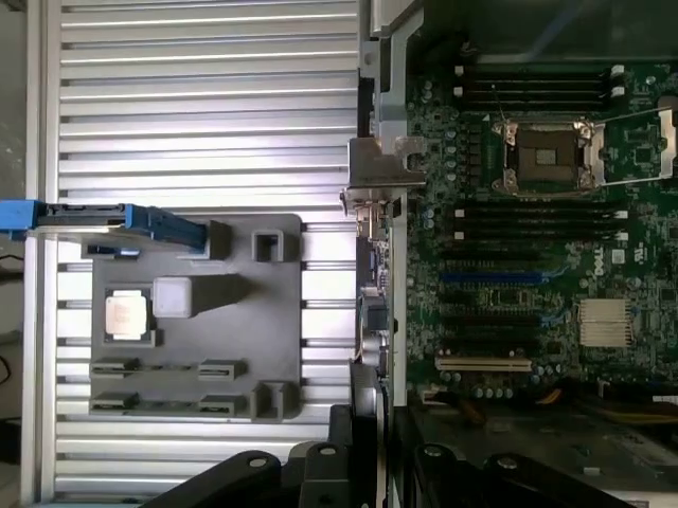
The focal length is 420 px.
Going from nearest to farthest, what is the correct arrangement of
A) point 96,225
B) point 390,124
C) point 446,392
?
point 390,124
point 96,225
point 446,392

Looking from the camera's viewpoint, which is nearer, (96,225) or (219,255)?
(96,225)

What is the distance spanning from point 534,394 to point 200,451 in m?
0.335

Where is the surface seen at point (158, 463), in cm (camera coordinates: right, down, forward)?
(-18.7, 21.2, 42.9)

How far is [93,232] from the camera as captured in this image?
0.938ft

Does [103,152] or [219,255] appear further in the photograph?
[103,152]

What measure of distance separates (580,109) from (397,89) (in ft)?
0.767

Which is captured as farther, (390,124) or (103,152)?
(103,152)

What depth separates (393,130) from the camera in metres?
0.253

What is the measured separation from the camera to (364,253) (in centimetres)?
40.8

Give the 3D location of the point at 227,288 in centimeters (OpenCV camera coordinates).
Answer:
(-10.3, 2.7, 39.0)

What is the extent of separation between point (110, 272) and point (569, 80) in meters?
0.496

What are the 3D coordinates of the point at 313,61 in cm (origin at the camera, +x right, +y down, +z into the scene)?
(-2.6, -20.6, 43.3)

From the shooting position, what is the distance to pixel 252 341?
422 mm

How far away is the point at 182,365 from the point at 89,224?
0.635 feet

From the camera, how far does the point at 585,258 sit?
1.290 ft

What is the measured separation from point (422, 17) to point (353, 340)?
0.288 m

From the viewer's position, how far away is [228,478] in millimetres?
91

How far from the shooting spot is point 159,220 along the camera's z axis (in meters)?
0.302

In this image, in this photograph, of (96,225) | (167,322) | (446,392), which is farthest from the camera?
(167,322)

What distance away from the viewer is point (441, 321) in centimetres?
39.8

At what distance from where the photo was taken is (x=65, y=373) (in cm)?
43.9

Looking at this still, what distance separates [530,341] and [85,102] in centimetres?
52.4
